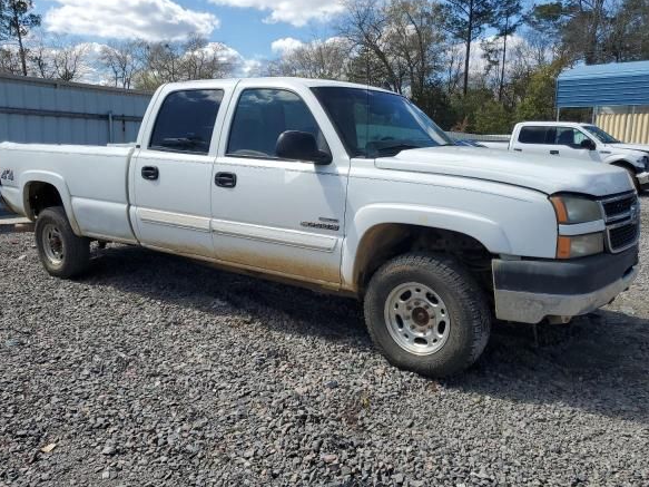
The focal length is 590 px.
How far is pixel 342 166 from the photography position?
13.5ft

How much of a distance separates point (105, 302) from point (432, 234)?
10.5ft

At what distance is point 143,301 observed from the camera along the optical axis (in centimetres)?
559

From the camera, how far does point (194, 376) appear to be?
13.0 ft

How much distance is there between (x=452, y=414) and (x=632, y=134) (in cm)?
2180

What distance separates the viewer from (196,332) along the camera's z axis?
4.76 meters

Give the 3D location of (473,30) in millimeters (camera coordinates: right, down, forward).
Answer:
(11454, -16329, 45315)

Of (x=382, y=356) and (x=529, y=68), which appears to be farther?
(x=529, y=68)

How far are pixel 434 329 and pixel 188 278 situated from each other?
3.28 metres

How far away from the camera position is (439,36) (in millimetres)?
44615

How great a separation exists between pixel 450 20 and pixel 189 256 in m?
44.5

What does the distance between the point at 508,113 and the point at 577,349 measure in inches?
1478

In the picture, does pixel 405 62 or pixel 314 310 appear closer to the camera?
pixel 314 310

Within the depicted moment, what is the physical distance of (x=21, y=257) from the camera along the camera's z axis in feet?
24.2

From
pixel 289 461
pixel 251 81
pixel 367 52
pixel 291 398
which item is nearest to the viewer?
pixel 289 461

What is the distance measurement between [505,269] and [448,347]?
63cm

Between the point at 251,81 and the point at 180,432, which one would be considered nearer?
the point at 180,432

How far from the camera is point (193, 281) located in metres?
6.21

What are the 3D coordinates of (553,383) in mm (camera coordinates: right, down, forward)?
(1514, 926, 3919)

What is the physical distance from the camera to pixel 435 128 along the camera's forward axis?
16.7 feet

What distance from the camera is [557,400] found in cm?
368

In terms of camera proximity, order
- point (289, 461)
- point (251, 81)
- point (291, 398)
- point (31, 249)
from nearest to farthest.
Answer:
point (289, 461), point (291, 398), point (251, 81), point (31, 249)

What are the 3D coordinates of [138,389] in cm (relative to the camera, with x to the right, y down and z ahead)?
(-118, 93, 376)
